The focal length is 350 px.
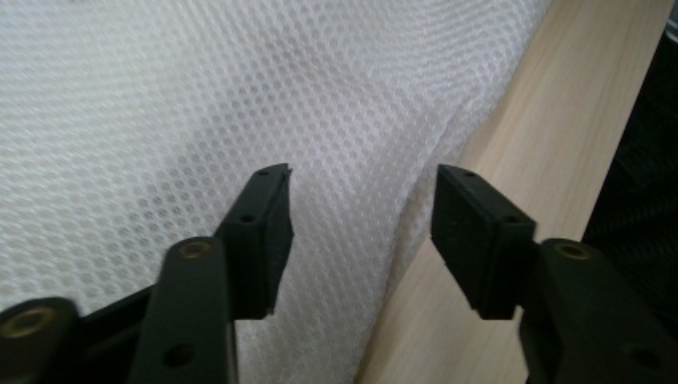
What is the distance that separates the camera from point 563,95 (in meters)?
0.151

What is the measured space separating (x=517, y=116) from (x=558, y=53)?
0.128ft

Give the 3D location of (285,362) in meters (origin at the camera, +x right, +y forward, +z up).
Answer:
(-0.018, 0.117, -0.058)

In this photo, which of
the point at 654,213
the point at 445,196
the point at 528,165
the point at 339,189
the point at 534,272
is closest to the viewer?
the point at 534,272

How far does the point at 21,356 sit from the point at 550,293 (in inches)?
3.36

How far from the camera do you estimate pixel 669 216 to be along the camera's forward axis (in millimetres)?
173

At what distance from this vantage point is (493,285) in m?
0.077

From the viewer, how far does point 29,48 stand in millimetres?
125

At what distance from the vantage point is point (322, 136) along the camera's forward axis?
122mm

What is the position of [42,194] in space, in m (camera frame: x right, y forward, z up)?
(-0.102, 0.118, -0.001)

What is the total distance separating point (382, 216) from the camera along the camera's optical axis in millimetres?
124

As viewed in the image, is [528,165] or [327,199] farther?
[528,165]

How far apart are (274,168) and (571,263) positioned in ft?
0.246

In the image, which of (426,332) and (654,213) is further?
(654,213)

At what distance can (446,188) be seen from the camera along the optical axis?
9.4 cm

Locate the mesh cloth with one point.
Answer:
[200, 96]

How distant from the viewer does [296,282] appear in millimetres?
114

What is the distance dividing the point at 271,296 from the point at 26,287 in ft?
0.287
